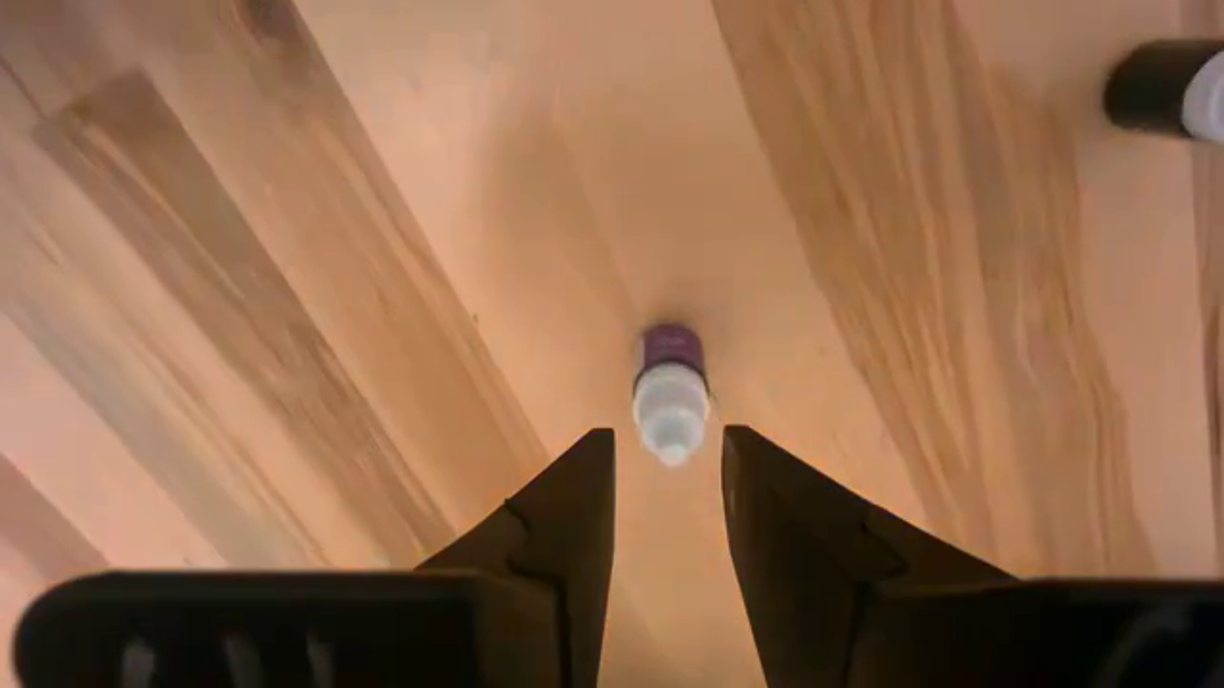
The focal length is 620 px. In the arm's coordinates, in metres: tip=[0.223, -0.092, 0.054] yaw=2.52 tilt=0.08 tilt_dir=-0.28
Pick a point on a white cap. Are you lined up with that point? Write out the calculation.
White cap: at (670, 392)
Where the gripper would land: (673, 376)
Gap right in the image ≈ 0.000 m
Gap up in the image ≈ -0.003 m
Image right, in the arm's axes = (cos(yaw), sin(yaw)) = (cos(2.52), sin(2.52)) = (-0.813, 0.582)
Image up, in the arm's axes = (-sin(yaw), cos(yaw)) = (-0.582, -0.813)
Move = gap right * image right + gap up * image up = 0.000 * (-0.813, 0.582) + (-0.003) * (-0.582, -0.813) = (0.002, 0.002) m
Goal = tip + move = (0.223, -0.092) + (0.002, 0.002) = (0.225, -0.090) m
Distance to move = sqrt(0.002^2 + 0.002^2) = 0.003 m
Lined up (within 0.02 m)? 0.003 < 0.02, so yes
